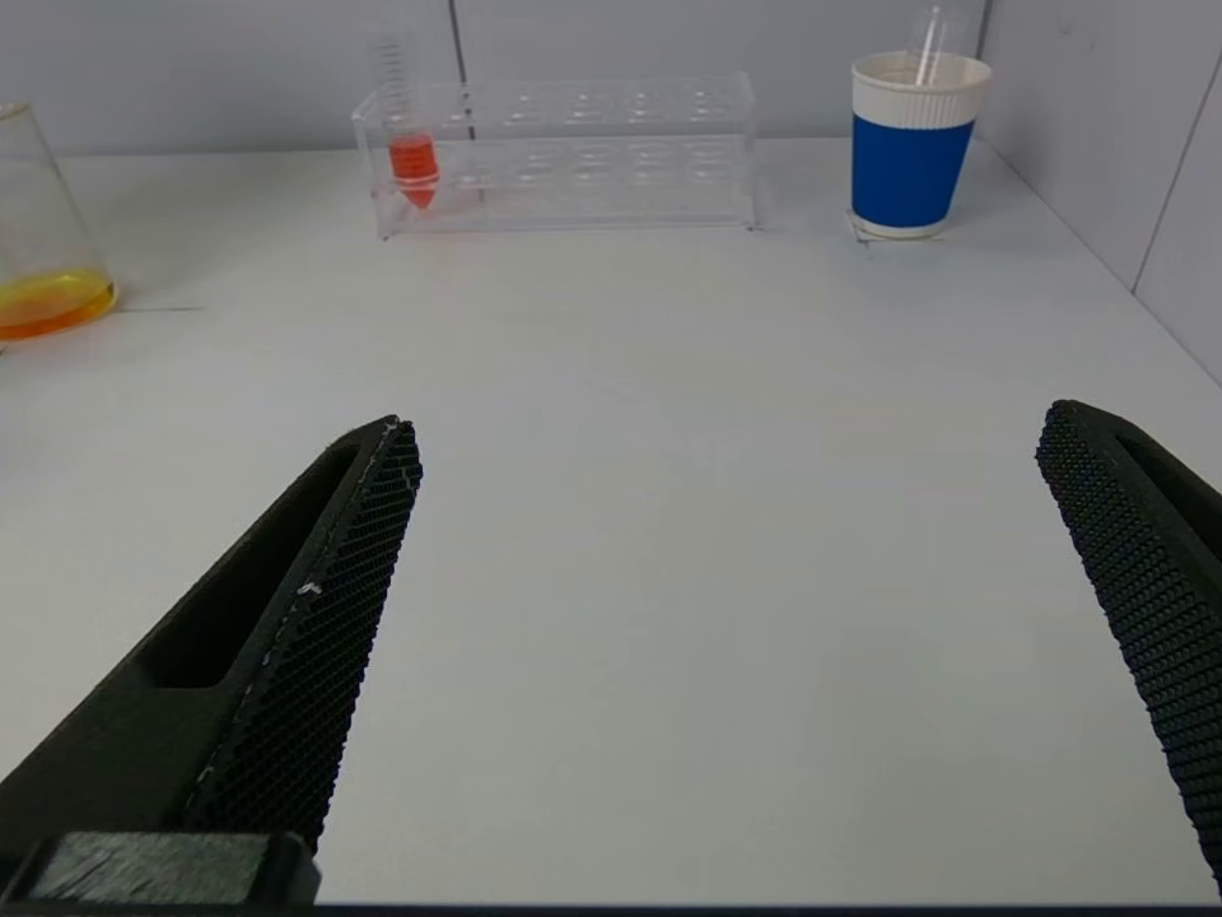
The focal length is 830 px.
width (the blue paper cup) = 6.4 centimeters.
